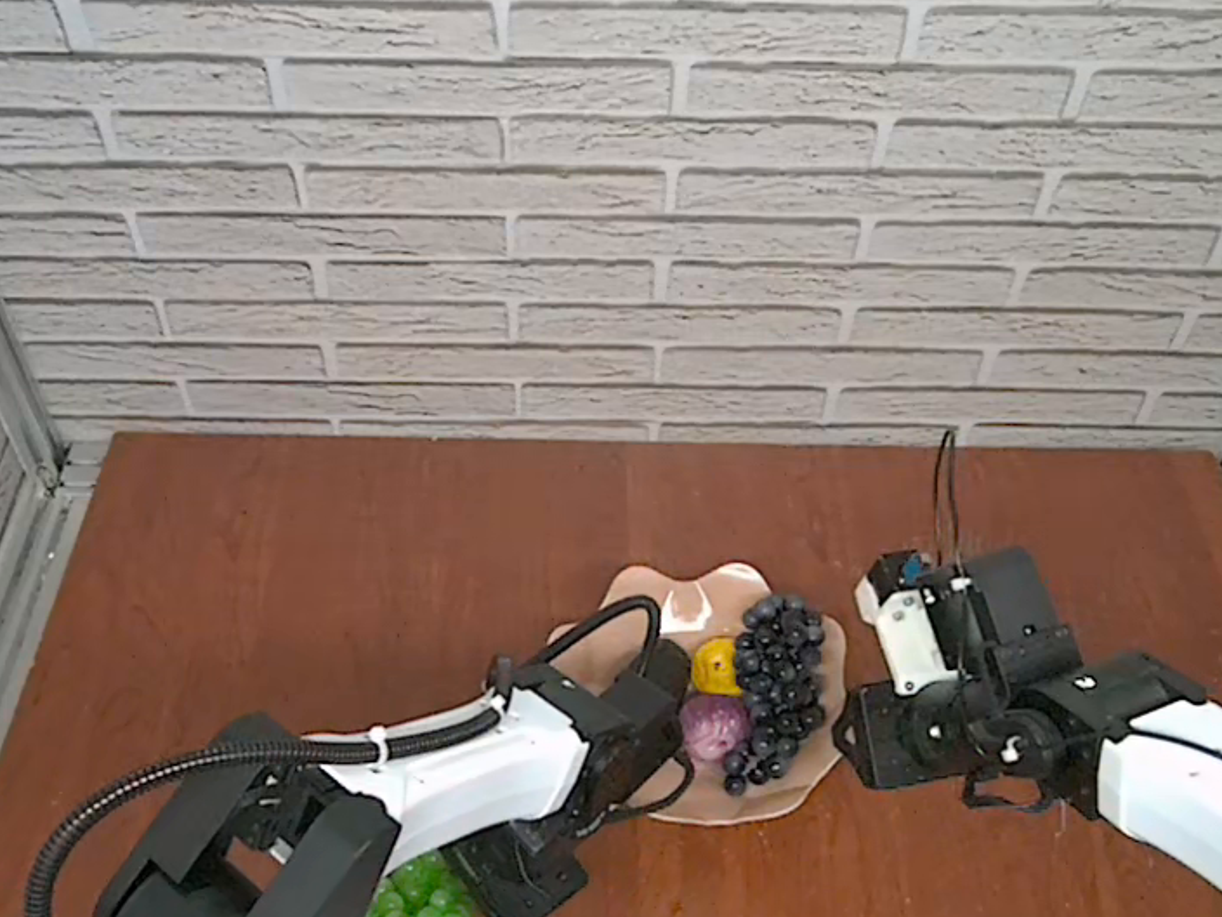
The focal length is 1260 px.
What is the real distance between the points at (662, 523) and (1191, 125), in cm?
55.3
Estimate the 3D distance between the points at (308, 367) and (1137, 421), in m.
0.83
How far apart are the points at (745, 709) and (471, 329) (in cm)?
44.9
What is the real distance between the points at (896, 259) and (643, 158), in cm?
24.9
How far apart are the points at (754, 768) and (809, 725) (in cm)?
5.5
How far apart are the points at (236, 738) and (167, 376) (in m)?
0.76
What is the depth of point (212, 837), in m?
0.53
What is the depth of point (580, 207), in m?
1.08
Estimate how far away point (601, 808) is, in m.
0.74
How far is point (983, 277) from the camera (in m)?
1.14
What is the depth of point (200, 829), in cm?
53.7
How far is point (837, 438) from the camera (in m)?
1.26
